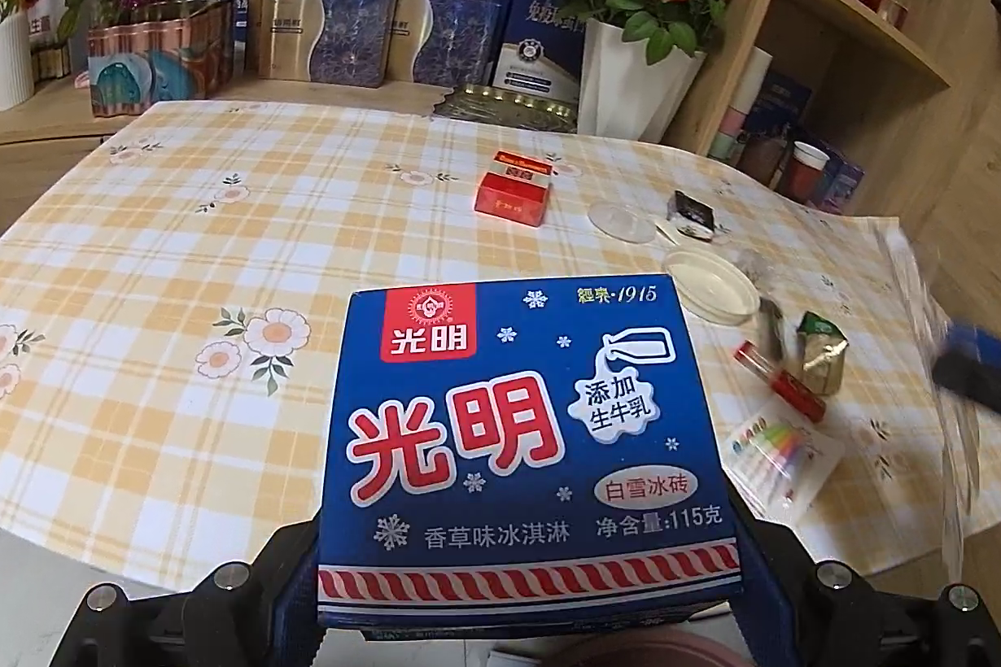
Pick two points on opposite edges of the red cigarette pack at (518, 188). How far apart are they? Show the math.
True size ~ 5.9 cm
Edge pixels: (481, 178), (548, 196)
Apparent size = sqrt((548 - 481)**2 + (196 - 178)**2) = 69 px
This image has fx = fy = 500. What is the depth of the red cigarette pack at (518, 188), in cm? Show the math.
Depth = focal length * true size / apparent size = 500 * 5.9 / 69 = 42.8 cm
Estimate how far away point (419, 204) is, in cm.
39.8
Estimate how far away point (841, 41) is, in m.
0.79
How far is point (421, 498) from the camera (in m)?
0.09
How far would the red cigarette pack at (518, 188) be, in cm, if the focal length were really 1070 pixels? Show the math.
Depth = focal length * true size / apparent size = 1070 * 5.9 / 69 = 91.5 cm
